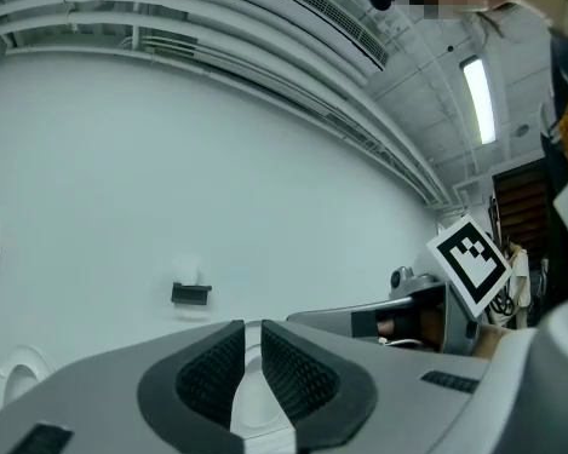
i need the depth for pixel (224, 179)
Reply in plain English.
Measured from the camera, pixel (224, 179) is 100.8 centimeters away.

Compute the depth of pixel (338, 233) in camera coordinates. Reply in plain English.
The z-distance from the camera to pixel (338, 233) is 148.9 centimeters.

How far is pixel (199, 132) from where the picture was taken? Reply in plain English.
Measured from the camera, pixel (199, 132) is 97.3 centimeters away.

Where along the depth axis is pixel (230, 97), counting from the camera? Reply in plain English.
Pixel (230, 97) appears at a camera distance of 117.8 centimeters.

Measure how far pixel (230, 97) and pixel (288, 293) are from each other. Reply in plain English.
The actual distance between pixel (230, 97) and pixel (288, 293) is close to 146.5 centimeters.

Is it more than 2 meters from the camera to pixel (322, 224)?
No

